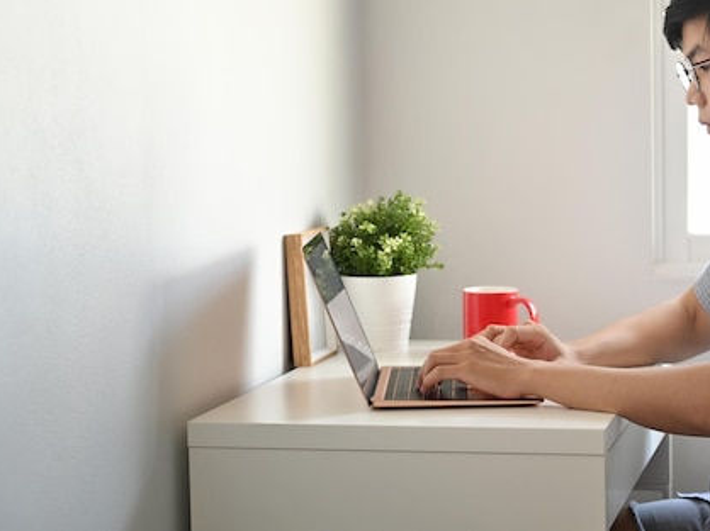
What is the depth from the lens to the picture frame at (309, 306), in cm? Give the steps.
Opposite edges: (303, 230), (315, 364)
Real span across the view: about 22.1 cm
Apparent span = sqrt((315 - 303)^2 + (364 - 230)^2) = 135 px
Focal length: about 1230 px
Depth = focal length * real span / apparent span = 1230 * 22.1 / 135 = 201.4 cm
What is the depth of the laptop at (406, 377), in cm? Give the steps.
Opposite edges: (314, 236), (533, 406)
Real span across the view: about 39.5 cm
Apparent span = sqrt((533 - 314)^2 + (406 - 236)^2) = 277 px
Depth = focal length * real span / apparent span = 1230 * 39.5 / 277 = 175.4 cm
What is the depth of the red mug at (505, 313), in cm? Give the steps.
Opposite edges: (462, 324), (536, 308)
Real span across the view: about 12.7 cm
Apparent span = sqrt((536 - 462)^2 + (324 - 308)^2) = 76 px
Depth = focal length * real span / apparent span = 1230 * 12.7 / 76 = 205.5 cm
